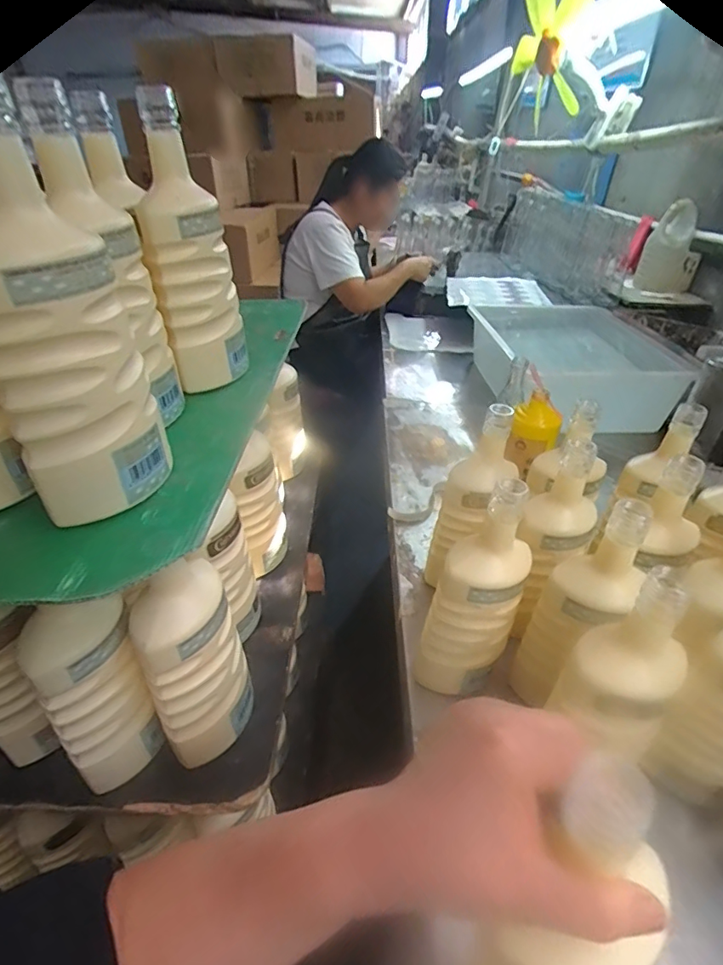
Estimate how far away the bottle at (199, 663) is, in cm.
43.3
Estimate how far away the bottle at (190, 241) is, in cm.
47.7
